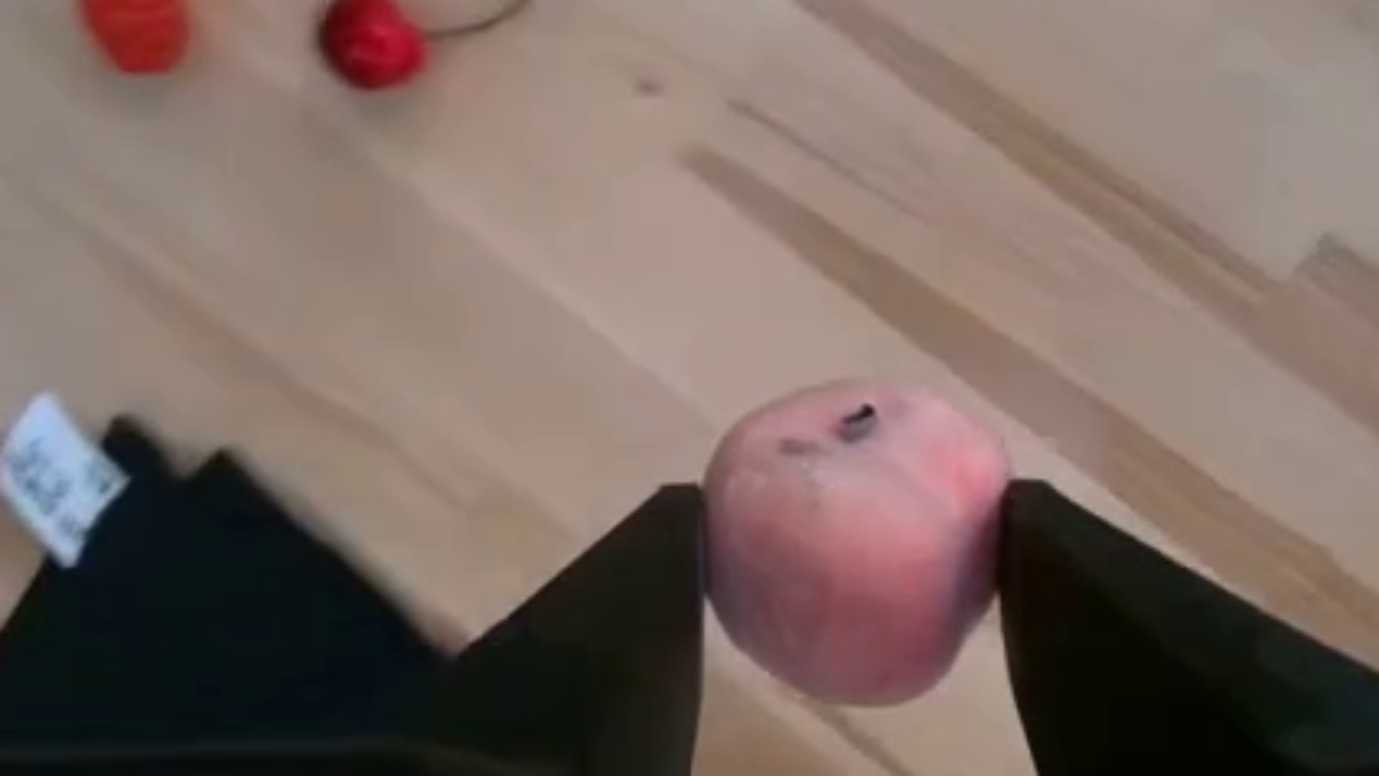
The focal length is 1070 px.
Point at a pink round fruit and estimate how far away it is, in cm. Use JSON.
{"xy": [849, 493], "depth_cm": 10.2}
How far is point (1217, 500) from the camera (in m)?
0.23
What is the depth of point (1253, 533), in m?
0.23
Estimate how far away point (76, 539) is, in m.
0.29
